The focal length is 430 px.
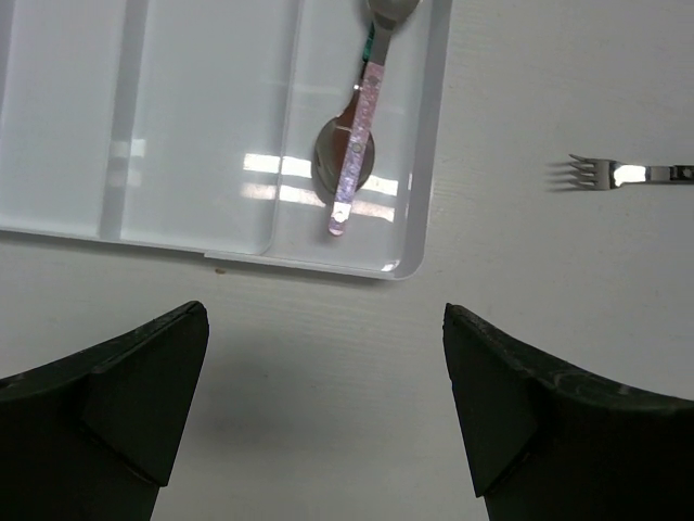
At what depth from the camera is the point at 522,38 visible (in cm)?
32.0

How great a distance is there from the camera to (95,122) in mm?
277

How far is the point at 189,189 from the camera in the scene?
0.286 m

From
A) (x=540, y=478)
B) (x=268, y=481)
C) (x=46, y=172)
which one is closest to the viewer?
(x=540, y=478)

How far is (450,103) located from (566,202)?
11.9 centimetres

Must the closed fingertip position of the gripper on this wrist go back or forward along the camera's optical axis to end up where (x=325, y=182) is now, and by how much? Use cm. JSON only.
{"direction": "forward", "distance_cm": 13.0}

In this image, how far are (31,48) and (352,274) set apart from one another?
25.4 cm

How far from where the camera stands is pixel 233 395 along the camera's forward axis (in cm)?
29.7

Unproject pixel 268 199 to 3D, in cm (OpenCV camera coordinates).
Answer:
(-4.8, -4.5, 29.3)

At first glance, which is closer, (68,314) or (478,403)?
(478,403)

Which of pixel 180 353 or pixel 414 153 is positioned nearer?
pixel 180 353

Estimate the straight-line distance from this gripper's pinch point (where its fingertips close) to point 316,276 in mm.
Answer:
154

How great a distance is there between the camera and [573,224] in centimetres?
33.0

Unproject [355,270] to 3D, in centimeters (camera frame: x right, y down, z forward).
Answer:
(1.1, 0.4, 29.5)

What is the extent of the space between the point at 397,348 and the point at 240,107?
0.203 meters

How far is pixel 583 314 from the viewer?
33.3cm

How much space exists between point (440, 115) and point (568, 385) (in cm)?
27.2

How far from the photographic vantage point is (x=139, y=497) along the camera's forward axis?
3.99 inches

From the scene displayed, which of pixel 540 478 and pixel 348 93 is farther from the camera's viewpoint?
pixel 348 93

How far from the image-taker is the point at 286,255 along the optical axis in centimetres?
29.6

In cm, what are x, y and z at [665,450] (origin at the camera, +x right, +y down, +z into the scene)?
(3.9, 2.2, 5.0)

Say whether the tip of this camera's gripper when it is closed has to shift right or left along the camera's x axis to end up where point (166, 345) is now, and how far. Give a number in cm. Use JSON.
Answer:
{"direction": "left", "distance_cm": 4.2}

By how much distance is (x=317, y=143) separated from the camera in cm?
28.4

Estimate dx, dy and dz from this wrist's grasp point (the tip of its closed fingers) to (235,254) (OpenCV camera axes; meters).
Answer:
(-0.058, -0.023, 0.113)

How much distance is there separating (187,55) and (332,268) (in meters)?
0.173

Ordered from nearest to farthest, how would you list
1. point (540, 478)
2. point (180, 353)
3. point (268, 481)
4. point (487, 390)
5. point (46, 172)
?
point (540, 478), point (487, 390), point (180, 353), point (46, 172), point (268, 481)

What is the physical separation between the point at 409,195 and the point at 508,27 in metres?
0.151
